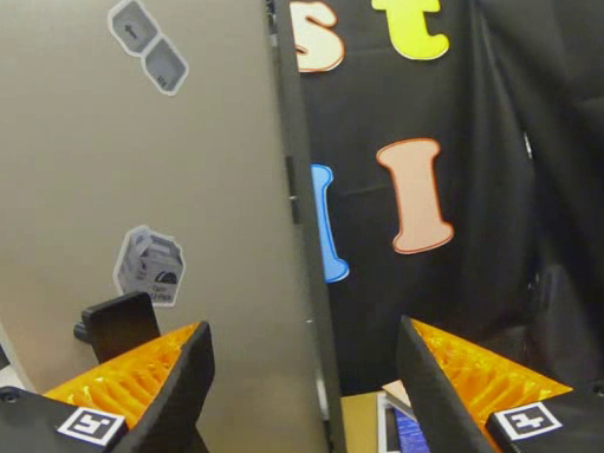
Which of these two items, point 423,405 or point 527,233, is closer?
point 423,405

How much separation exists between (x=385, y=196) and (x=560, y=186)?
416mm

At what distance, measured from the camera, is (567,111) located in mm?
617

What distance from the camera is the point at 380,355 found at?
88.0 cm

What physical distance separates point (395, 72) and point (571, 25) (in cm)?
44.6

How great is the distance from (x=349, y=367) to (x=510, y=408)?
869 millimetres

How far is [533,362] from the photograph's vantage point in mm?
822

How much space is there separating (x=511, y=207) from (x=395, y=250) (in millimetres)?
320

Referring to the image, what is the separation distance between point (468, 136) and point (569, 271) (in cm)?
46.3

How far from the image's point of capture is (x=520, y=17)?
0.656m

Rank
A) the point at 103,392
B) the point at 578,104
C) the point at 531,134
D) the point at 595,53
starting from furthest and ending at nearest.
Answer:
the point at 531,134 → the point at 578,104 → the point at 595,53 → the point at 103,392

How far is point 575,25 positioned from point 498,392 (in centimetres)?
81.8

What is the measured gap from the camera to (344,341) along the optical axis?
2.822 feet

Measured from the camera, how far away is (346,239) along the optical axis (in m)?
0.824

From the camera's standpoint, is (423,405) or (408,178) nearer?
(423,405)

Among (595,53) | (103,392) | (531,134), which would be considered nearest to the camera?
(103,392)

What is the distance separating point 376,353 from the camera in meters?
0.878

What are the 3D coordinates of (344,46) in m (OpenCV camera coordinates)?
(0.103, -0.478, 0.795)

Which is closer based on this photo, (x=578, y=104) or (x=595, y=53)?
(x=595, y=53)

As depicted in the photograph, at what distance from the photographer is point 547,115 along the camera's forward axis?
682 mm

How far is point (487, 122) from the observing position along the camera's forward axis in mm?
835

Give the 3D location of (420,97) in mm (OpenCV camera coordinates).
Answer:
(287, -342, 822)

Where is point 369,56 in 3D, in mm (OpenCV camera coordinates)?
(163, -454, 801)
